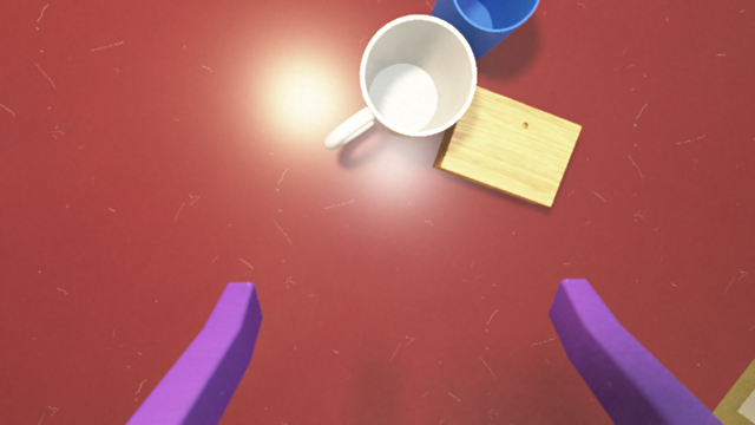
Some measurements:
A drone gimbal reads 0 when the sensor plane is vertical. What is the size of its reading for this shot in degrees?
83°
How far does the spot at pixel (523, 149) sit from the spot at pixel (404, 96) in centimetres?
10.7 cm
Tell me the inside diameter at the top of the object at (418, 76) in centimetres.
7.0 cm
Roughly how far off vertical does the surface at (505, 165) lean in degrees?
90°
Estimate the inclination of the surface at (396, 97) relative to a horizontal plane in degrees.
0°
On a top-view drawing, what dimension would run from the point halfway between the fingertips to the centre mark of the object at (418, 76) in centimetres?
10.0 cm
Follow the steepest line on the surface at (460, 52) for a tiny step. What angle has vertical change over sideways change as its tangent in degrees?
88°
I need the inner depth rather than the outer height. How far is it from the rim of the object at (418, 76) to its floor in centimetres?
8.5 cm
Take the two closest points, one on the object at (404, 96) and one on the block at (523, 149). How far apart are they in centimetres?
0.9 cm
